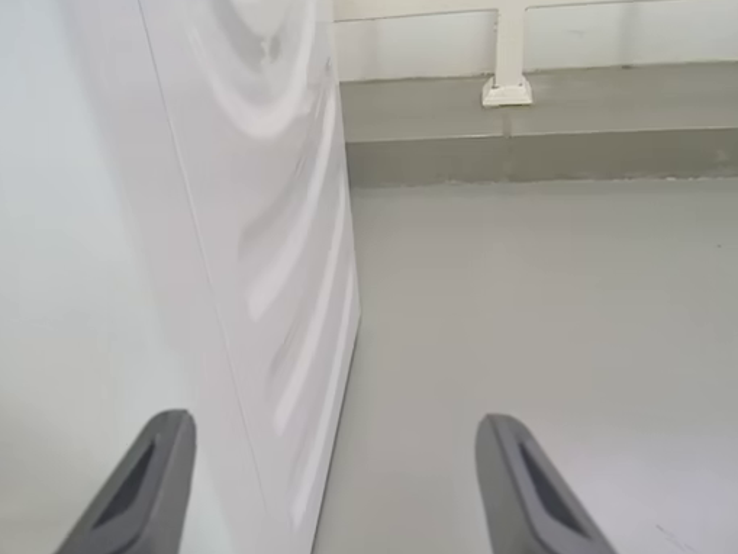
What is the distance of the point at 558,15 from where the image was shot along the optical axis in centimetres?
107.8

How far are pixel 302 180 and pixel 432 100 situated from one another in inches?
24.85

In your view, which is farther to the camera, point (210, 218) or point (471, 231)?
point (471, 231)

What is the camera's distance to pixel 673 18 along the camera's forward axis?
1068 millimetres

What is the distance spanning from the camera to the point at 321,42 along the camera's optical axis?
548mm

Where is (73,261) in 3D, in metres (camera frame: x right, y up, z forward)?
(-0.113, 0.006, 0.263)

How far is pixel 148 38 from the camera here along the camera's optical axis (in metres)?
0.260

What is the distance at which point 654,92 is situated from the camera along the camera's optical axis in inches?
40.97

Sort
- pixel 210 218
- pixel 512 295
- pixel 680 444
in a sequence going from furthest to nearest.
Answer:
pixel 512 295 → pixel 680 444 → pixel 210 218

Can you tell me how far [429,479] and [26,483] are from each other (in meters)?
0.342

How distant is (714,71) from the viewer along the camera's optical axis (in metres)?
1.084

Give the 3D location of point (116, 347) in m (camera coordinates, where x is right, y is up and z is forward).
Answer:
(-0.105, -0.029, 0.287)

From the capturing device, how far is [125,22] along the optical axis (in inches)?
9.57

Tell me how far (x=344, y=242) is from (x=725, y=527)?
1.245ft

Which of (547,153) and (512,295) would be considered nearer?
(512,295)

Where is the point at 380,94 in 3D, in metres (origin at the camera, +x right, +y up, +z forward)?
(0.017, 0.279, 1.113)

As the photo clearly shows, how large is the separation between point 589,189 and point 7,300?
2.714 feet

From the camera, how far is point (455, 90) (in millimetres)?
1104

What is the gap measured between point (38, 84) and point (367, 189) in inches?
31.51

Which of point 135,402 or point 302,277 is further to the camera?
point 302,277

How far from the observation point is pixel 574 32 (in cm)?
109.1

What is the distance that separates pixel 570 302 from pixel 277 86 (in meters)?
0.464

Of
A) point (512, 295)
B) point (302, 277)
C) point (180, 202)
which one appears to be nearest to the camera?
point (180, 202)
